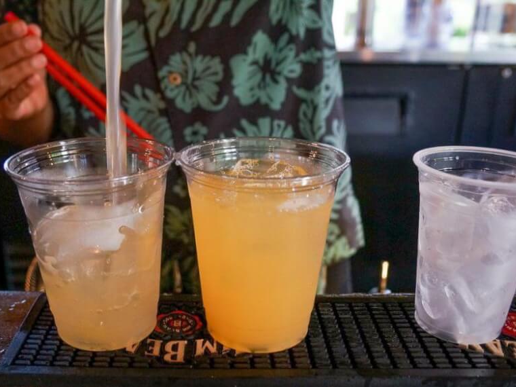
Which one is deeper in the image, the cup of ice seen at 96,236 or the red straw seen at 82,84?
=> red straw
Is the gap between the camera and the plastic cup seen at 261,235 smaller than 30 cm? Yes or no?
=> No.
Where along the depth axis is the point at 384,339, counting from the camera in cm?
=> 50.7
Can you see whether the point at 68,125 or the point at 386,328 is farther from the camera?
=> point at 68,125
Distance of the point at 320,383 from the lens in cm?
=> 47.4
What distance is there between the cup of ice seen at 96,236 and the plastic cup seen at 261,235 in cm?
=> 8.9
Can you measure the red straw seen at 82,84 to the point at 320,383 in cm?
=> 25.5
